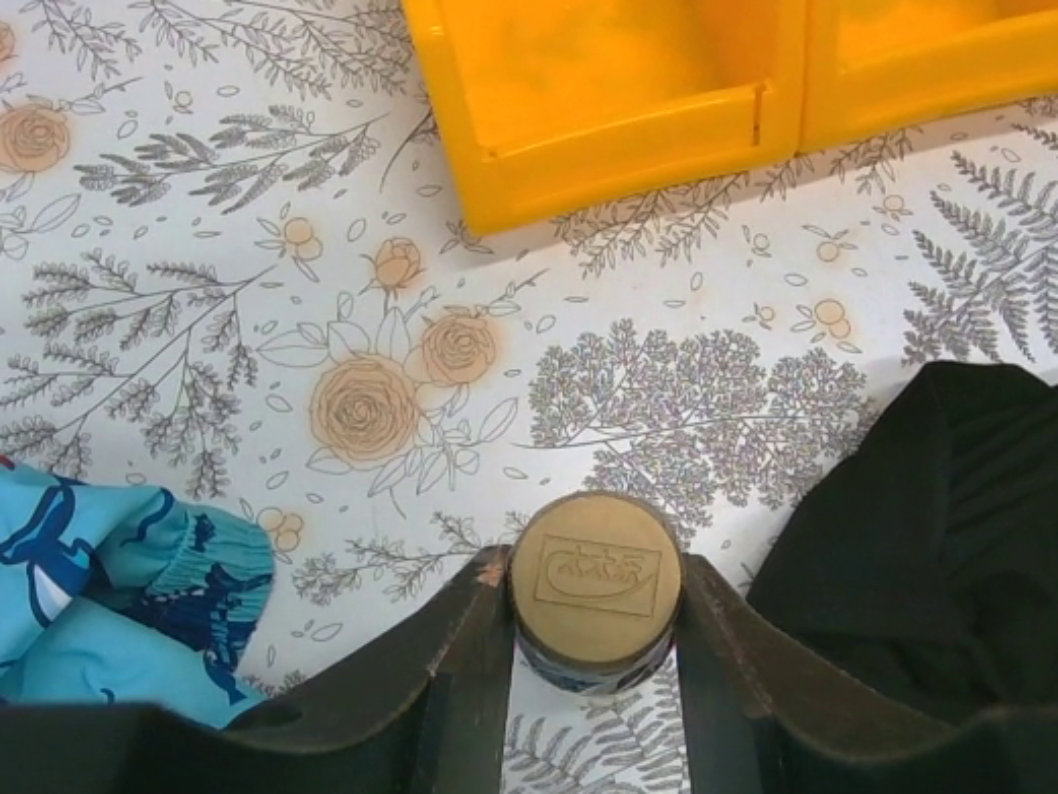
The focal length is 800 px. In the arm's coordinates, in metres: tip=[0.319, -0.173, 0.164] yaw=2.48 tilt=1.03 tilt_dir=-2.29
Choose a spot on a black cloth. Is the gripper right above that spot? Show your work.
Black cloth: at (1026, 543)
Going straight down, the gripper lands at: (594, 570)
Offset right in the image: about 0.159 m
Offset up in the image: about 0.012 m
Image right, in the arm's axes = (cos(yaw), sin(yaw)) = (cos(2.48), sin(2.48)) = (-0.789, 0.614)
Image up, in the arm's axes = (-sin(yaw), cos(yaw)) = (-0.614, -0.789)
Move = offset right * image right + offset up * image up = 0.159 * (-0.789, 0.614) + 0.012 * (-0.614, -0.789) = (-0.133, 0.088) m
Target = tip + move = (0.319, -0.173) + (-0.133, 0.088) = (0.186, -0.085) m
Length of the move = sqrt((-0.133)^2 + 0.088^2) = 0.159 m
Lined up (within 0.02 m)? 0.159 >= 0.02, so no
